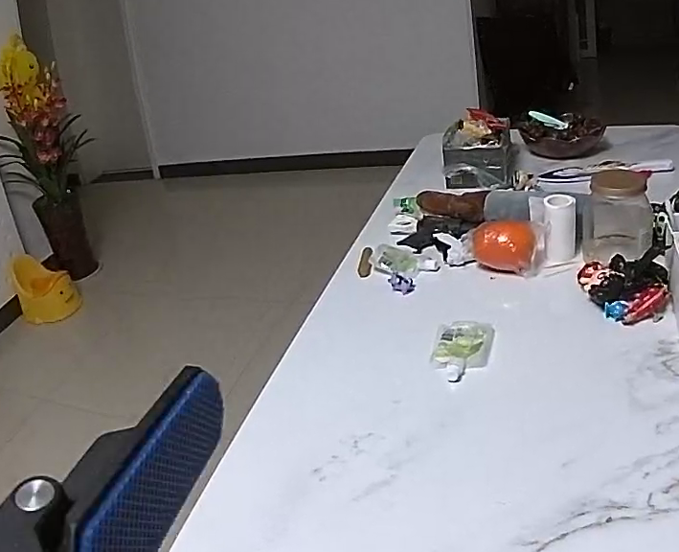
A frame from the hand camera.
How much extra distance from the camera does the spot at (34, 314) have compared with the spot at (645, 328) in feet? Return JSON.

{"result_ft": 6.2}

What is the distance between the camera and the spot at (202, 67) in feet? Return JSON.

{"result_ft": 12.2}

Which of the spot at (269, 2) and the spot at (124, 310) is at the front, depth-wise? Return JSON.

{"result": "spot at (124, 310)"}

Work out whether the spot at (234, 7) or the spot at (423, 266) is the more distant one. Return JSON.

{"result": "spot at (234, 7)"}

